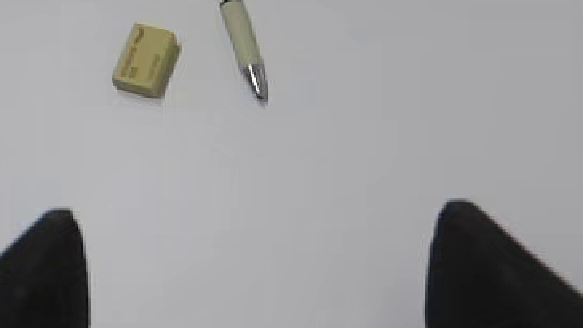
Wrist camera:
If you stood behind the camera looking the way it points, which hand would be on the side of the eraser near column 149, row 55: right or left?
left
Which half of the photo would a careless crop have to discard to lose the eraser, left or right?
left
